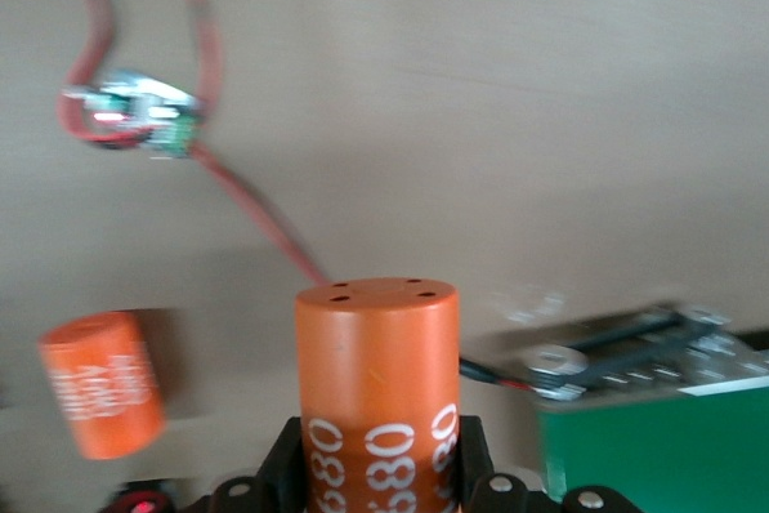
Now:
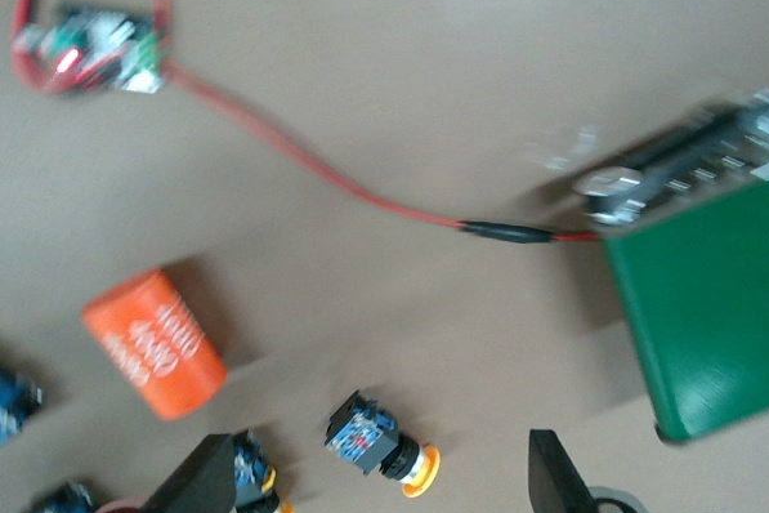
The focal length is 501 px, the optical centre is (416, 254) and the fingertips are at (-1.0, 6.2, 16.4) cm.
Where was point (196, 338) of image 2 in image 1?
[146, 392]
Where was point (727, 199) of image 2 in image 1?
[659, 403]
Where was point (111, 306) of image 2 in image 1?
[70, 345]
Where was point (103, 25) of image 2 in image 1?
[150, 99]
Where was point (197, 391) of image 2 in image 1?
[130, 440]
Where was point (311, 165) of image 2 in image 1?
[297, 260]
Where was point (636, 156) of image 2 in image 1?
[589, 338]
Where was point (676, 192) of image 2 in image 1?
[612, 387]
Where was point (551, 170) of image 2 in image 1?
[514, 322]
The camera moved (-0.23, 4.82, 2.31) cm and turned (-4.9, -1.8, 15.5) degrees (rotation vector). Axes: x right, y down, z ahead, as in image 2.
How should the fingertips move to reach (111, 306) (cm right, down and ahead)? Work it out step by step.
Match in image 1: (70, 345)
Lens distortion: small
Without the rotation = (70, 345) rotated by (4.9, 1.8, -15.5) degrees = (128, 384)
Disparity in y = 384 - 306 = 78 px
Pixels from centre = 384 - 254 = 130 px
Depth = (focal length · move down - pixels from centre · move ahead) / disparity = (501 · 4.82 - 130 · 2.31) / 78 = (2414.82 - 300.3) / 78 = 2114.52 / 78 = 27.1 cm
Right of the camera ≈ -16.7 cm
Down from the camera ≈ 2.8 cm
From the fingertips = (right, down, depth) - fingertips = (-16.7, 2.8, 27.1) - (-1.0, 6.2, 16.4) = (-15.7, -3.4, 10.7) cm
Between the fingers? no
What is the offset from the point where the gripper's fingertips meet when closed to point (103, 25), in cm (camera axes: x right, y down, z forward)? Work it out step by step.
Match in image 1: (150, 99)
Lens distortion: small
Without the rotation = (150, 99) rotated by (4.9, 1.8, -15.5) degrees = (126, 131)
Disparity in y = 131 - 25 = 106 px
Pixels from centre = 131 - 254 = -123 px
Depth = (focal length · move down - pixels from centre · move ahead) / disparity = (501 · 4.82 - (-123) · 2.31) / 106 = (2414.82 - (-284.13)) / 106 = 2698.95 / 106 = 25.5 cm
Right of the camera ≈ -16.2 cm
Down from the camera ≈ -11.8 cm
From the fingertips = (right, down, depth) - fingertips = (-16.2, -11.8, 25.5) - (-1.0, 6.2, 16.4) = (-15.2, -18.0, 9.1) cm
Between the fingers? no
